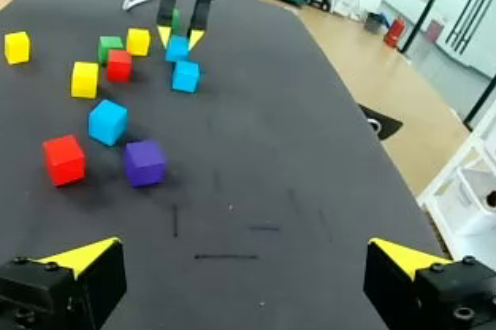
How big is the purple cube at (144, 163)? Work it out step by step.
Actual size ≈ 4.1 cm
Edges: (144, 141), (144, 186)
Size in pixels = 186 - 141 = 45 px
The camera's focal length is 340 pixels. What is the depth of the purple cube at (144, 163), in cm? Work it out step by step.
Depth = focal length * actual size / size in pixels = 340 * 4.1 / 45 = 31.0 cm
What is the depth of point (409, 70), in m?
3.758
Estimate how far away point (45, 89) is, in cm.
34.3
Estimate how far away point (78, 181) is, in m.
0.272
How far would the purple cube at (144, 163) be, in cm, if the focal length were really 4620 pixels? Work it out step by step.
Depth = focal length * actual size / size in pixels = 4620 * 4.1 / 45 = 420.9 cm
